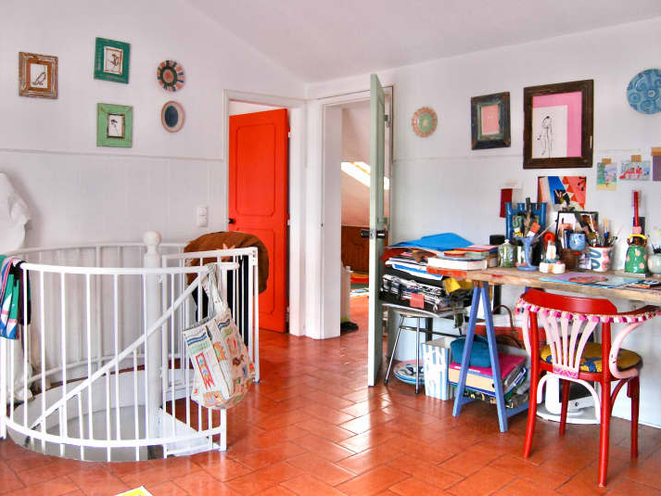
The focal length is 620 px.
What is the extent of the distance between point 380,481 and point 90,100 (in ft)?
10.2

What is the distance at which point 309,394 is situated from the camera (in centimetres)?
389

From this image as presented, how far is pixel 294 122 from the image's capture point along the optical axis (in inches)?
212

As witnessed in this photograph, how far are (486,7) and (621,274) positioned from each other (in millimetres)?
1692

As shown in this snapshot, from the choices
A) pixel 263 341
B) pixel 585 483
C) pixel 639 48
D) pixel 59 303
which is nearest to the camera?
pixel 585 483

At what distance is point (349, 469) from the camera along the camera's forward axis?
283 cm

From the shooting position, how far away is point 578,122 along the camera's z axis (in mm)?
3612

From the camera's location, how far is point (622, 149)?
11.3 feet

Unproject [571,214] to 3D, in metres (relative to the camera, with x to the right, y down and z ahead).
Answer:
(1.41, -0.19, 3.63)

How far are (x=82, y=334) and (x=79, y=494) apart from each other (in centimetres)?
189

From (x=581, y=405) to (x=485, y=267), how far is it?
98 centimetres

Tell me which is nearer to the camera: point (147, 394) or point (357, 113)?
point (147, 394)

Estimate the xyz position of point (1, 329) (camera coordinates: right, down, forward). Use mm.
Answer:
(-1560, 387, 2925)

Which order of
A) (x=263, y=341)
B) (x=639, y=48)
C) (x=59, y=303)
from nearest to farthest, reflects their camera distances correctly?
(x=639, y=48) → (x=59, y=303) → (x=263, y=341)

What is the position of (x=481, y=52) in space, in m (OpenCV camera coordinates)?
(0.99, -1.28, 4.07)

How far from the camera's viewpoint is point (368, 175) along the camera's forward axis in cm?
784

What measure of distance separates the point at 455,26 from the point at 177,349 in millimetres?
3018

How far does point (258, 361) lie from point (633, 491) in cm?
232

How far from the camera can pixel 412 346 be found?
15.1 ft

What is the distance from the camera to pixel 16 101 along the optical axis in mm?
3882

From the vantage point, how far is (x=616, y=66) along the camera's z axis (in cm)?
346

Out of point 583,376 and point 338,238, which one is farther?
point 338,238

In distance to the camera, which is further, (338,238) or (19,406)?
(338,238)
